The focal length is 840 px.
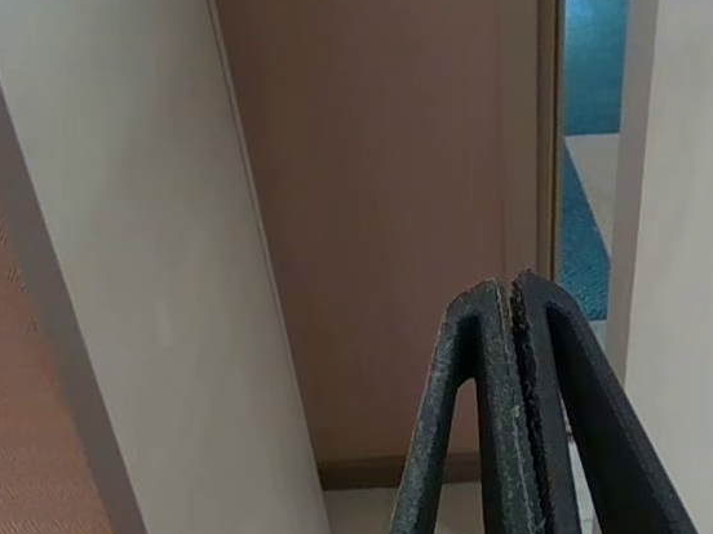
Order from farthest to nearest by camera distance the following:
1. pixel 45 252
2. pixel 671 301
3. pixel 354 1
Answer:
1. pixel 354 1
2. pixel 671 301
3. pixel 45 252

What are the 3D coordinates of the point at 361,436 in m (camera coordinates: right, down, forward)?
(0.005, 0.221, 1.075)

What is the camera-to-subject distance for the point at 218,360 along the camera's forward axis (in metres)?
0.607

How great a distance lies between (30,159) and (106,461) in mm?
150

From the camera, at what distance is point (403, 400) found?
103.8 cm

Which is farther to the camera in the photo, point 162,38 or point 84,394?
point 162,38

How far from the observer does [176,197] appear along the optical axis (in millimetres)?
547

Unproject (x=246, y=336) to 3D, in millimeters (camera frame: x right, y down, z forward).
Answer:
(-90, 58, 694)

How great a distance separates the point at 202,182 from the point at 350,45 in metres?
0.272

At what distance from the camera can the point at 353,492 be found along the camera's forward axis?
1.059 metres

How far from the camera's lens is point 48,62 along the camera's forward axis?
388 millimetres

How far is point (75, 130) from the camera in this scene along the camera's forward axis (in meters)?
0.407

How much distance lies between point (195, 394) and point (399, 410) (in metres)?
0.536

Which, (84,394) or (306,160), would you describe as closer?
(84,394)

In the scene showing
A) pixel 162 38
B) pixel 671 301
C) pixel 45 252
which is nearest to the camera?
pixel 45 252

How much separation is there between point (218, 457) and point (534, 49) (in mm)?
489

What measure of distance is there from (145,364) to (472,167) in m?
0.502

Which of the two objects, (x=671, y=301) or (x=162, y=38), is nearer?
(x=162, y=38)

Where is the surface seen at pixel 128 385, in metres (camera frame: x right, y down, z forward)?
(-0.116, 0.061, 0.433)

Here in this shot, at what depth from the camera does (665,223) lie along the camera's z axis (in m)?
0.622

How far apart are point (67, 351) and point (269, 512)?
36.7 centimetres

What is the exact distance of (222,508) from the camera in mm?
572

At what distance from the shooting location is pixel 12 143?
353mm
